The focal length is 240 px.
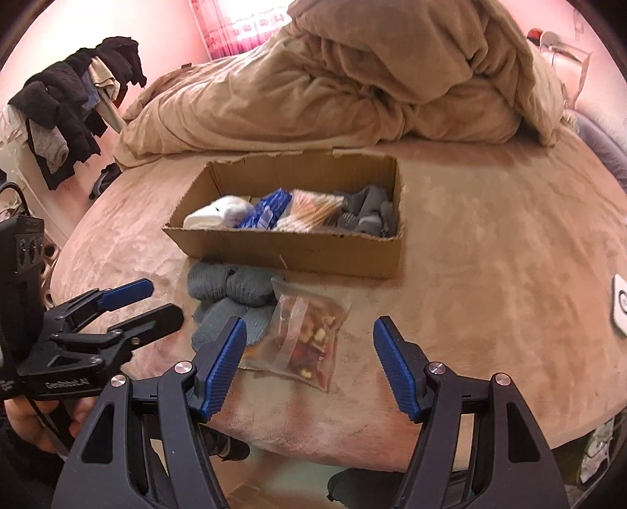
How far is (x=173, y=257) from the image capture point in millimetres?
302

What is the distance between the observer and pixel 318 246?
0.206 metres

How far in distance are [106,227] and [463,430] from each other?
713 millimetres

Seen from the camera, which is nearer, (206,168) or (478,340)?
(478,340)

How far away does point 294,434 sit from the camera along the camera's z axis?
0.556ft

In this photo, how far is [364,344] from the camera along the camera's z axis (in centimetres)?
19.7

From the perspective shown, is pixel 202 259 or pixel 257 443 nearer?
pixel 257 443

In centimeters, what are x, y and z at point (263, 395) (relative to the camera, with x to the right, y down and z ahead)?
(-4.3, 12.6, 19.1)

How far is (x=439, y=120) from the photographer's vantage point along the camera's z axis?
0.353m

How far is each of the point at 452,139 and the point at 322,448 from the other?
1.725ft

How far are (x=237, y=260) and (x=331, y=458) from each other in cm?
22.6

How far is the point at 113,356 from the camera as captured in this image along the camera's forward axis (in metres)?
0.085

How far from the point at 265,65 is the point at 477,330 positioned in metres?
0.500

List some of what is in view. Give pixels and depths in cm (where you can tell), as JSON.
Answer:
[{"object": "curtained window", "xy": [243, 19]}, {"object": "wide bed", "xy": [489, 243], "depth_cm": 22.6}, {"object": "rumpled duvet", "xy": [352, 78], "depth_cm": 35.2}]

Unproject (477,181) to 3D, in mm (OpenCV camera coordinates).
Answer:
(259, -116, 294)

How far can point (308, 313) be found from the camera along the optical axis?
0.630ft

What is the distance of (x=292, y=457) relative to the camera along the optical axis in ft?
0.553

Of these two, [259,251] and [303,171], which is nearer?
[259,251]
